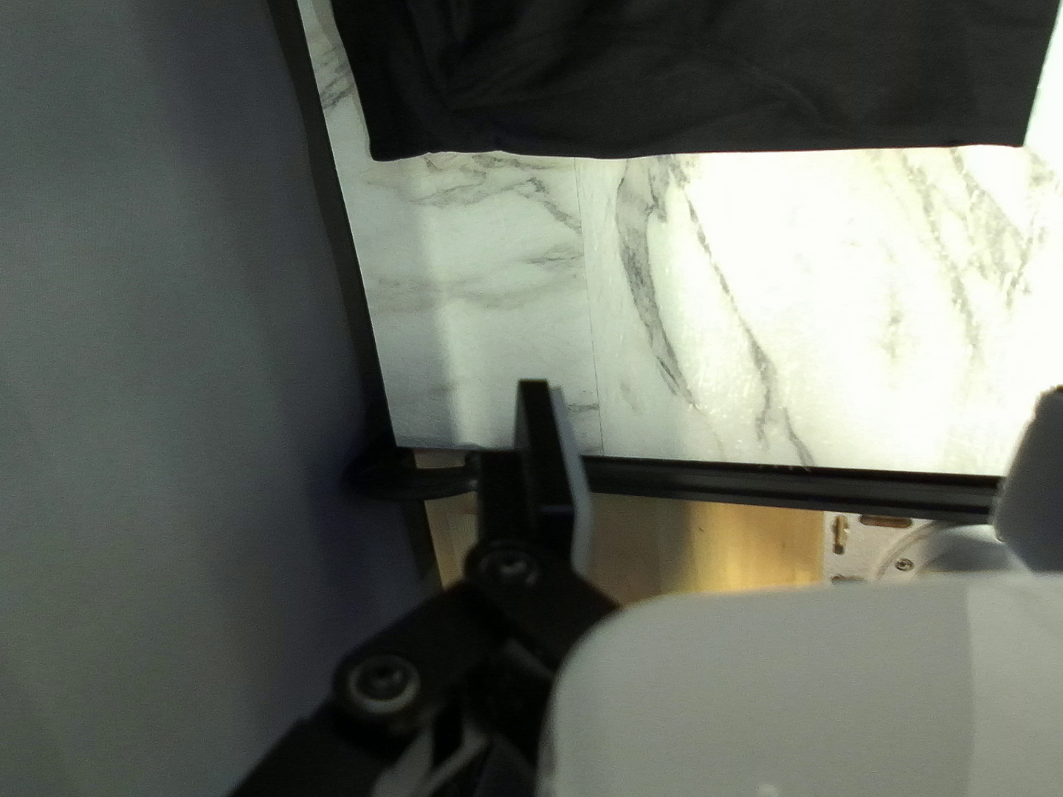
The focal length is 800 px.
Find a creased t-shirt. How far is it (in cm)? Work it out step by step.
Position in the image: (591, 78)
Endpoints: (356, 80), (1037, 80)
Apparent size = 1037 - 356 = 681 px
Physical size ≈ 34.0 cm
Distance = focal length * physical size / apparent size = 800 * 34.0 / 681 = 39.9 cm
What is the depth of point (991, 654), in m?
0.070
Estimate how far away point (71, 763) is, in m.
0.385
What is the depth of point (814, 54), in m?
0.384
